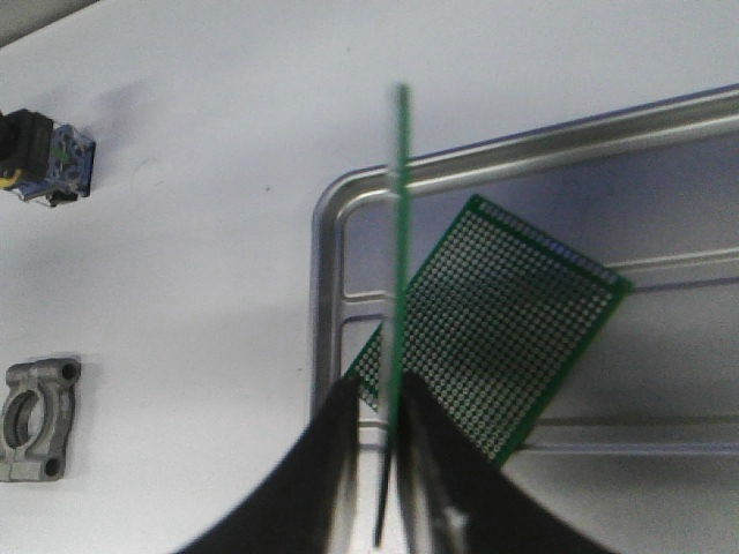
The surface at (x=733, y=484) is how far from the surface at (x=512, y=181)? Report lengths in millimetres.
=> 109 millimetres
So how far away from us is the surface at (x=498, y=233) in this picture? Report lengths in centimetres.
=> 19.4 centimetres
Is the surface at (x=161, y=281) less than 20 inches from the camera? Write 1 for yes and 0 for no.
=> 1
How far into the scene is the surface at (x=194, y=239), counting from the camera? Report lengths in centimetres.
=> 25.9 centimetres
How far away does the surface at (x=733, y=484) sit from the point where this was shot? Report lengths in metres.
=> 0.148 metres
